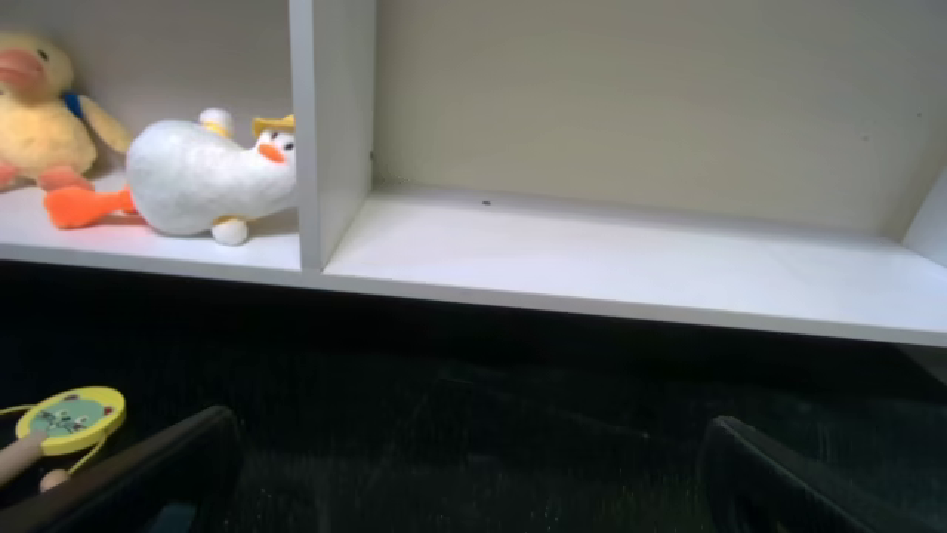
Prompt: Is the yellow rattle drum at pixel column 59, row 418 less than 190 millimetres away from the gripper tips or not?
Response: No

Prompt: What lateral offset do the fingertips have to make up to be aligned with the white plush duck at pixel column 207, row 175?
Response: With respect to the gripper tips, the lateral displacement of the white plush duck at pixel column 207, row 175 is 166 millimetres to the left.

Prompt: Tell me how much farther the gripper must advance to line up with the white plush duck at pixel column 207, row 175.
Response: To be level with the white plush duck at pixel column 207, row 175, the gripper must still advance 217 millimetres.

